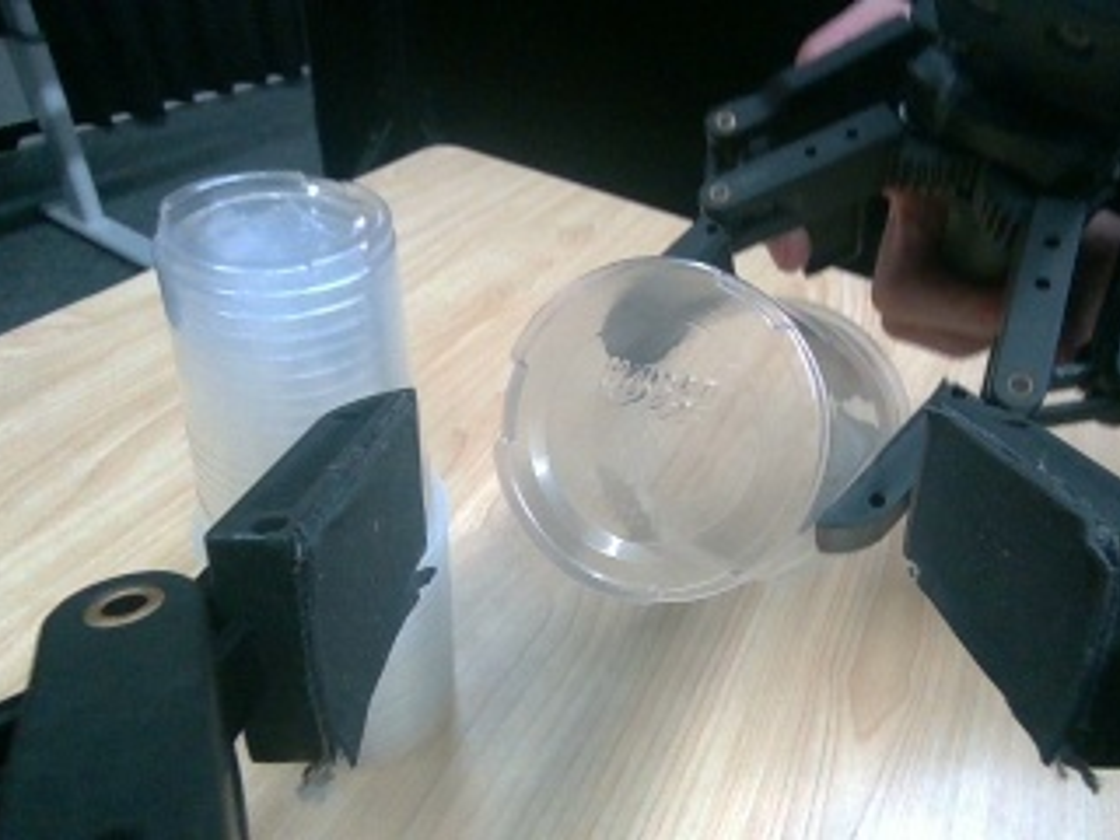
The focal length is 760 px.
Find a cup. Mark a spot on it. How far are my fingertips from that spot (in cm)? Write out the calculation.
Where the fingertips would meet: at (663, 471), depth ≈ 11.4 cm
Cup: at (708, 400), depth ≈ 10.4 cm
Forward = object depth - fingertip depth = 10.4 - 11.4 = -1.0 cm
Right of the fingertips ≈ 0.5 cm
Down from the fingertips ≈ -1.0 cm
Straight-line distance = √(forward² + right² + down²) = √((-1.0)² + 0.5² + (-1.0)²) = 1.5 cm
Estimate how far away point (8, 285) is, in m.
1.44
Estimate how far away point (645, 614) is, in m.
0.32
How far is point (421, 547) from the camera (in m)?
0.10
